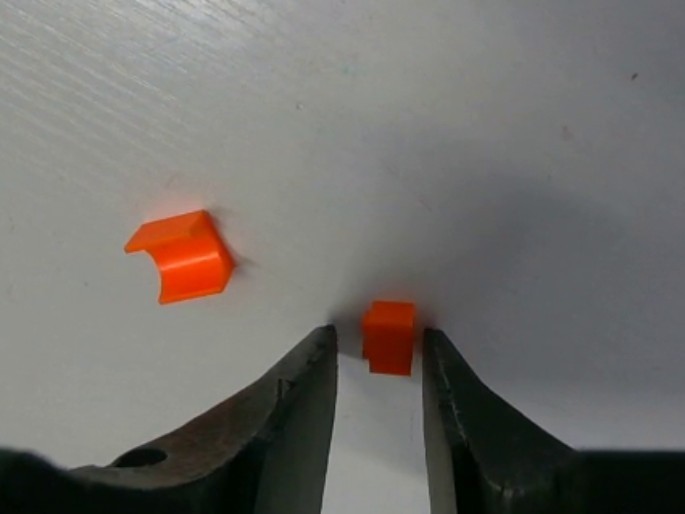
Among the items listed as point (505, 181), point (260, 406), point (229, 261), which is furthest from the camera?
point (229, 261)

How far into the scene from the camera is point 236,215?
13.5 cm

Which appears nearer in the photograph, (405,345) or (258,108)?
(258,108)

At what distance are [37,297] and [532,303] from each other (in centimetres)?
11.7

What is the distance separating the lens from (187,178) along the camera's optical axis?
0.131 m

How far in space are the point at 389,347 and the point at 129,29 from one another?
0.082 metres

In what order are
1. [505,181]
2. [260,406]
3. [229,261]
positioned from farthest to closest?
[229,261]
[505,181]
[260,406]

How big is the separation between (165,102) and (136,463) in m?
0.072

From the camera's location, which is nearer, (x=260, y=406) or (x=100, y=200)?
(x=260, y=406)

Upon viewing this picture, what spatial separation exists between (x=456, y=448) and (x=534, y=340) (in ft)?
0.231

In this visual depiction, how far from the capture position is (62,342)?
0.167 metres

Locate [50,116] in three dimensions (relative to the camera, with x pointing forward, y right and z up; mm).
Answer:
(129, -57, 27)

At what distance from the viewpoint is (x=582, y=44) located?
0.337 ft

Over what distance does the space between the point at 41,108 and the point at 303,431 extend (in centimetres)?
8.0

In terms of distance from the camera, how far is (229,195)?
132mm

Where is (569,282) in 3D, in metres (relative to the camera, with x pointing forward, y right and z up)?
(0.131, 0.048, -0.005)

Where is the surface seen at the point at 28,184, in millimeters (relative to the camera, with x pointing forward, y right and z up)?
(139, -66, 15)

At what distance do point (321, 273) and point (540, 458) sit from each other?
76 mm

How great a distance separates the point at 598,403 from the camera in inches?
5.93

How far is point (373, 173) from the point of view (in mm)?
124

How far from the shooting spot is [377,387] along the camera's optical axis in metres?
0.159

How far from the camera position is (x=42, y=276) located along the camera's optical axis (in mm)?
155

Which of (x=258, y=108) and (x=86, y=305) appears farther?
(x=86, y=305)
